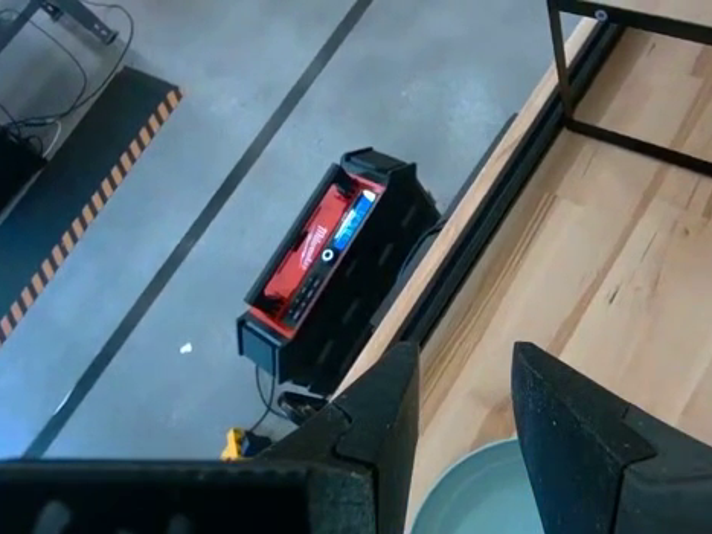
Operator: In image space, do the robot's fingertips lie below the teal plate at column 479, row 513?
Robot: no
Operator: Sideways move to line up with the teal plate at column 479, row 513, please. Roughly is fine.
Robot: 26 millimetres to the right
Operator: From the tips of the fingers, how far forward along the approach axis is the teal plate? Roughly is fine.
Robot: 175 millimetres
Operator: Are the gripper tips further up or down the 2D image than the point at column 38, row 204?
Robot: down
